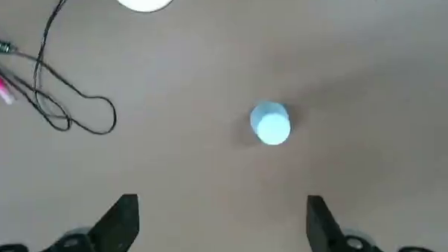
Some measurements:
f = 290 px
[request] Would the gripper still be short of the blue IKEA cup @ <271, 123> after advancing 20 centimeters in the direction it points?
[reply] yes
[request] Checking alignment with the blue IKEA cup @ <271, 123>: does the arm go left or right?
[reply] right
